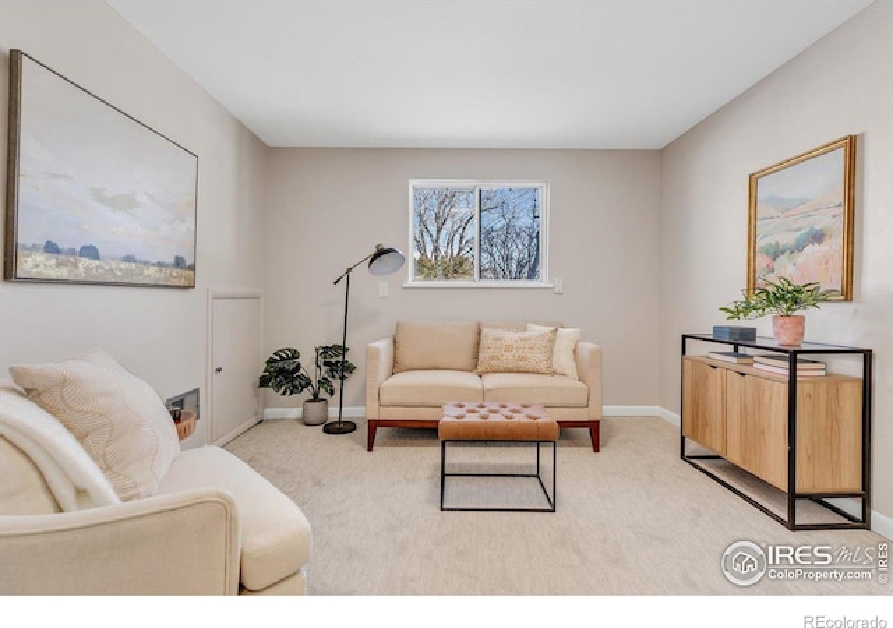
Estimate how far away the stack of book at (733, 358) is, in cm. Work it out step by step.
Edge pixels: (708, 352), (753, 361)
Real span ≈ 25.8 cm
Apparent span = √((753 − 708)² + (361 − 352)²) = 46 px
Focal length ≈ 480 px
Depth = focal length × real span ÷ apparent span = 480 × 25.8 ÷ 46 = 269.2 cm
